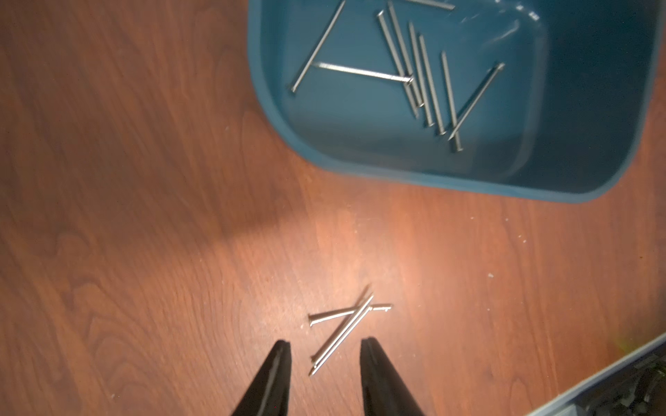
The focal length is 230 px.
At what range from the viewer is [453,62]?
0.203 m

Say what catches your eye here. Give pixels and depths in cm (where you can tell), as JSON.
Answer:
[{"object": "stored nails", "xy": [429, 79], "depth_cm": 19.6}, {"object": "storage box", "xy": [594, 89]}, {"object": "loose nails", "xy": [346, 330], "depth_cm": 20.6}, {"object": "desk", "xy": [144, 216], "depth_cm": 16.0}]

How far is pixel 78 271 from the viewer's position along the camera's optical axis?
155 mm

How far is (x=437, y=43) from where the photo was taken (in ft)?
0.647

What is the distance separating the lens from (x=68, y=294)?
0.155 metres

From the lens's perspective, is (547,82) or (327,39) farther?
(547,82)

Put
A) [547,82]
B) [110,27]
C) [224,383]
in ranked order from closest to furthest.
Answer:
[110,27], [224,383], [547,82]

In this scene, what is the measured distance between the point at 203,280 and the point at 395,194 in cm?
16.1

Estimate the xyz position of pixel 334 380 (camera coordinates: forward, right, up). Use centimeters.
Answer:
(21.2, 0.5, -14.6)

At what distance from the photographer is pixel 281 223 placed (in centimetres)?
17.9

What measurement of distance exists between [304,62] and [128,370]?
0.246 meters

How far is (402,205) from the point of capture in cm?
19.7

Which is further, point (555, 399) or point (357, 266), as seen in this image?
point (555, 399)

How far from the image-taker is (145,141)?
0.156m

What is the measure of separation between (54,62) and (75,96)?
0.021m

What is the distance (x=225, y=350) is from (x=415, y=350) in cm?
17.3

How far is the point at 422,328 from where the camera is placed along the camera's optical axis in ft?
0.735

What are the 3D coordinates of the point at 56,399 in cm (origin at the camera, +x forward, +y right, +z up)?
(16.0, -18.8, -12.3)
